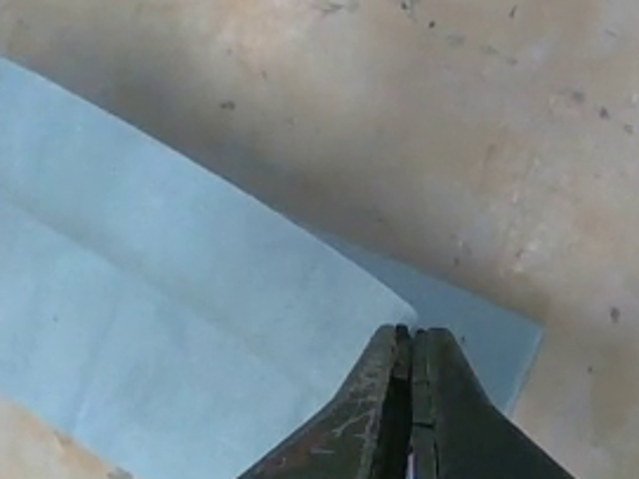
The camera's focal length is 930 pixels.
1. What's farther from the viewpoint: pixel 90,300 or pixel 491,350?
Pixel 90,300 is further.
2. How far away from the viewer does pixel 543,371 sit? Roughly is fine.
Roughly 7 inches.
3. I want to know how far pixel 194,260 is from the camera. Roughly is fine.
7 inches, roughly.
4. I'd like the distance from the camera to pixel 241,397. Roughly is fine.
8 inches.
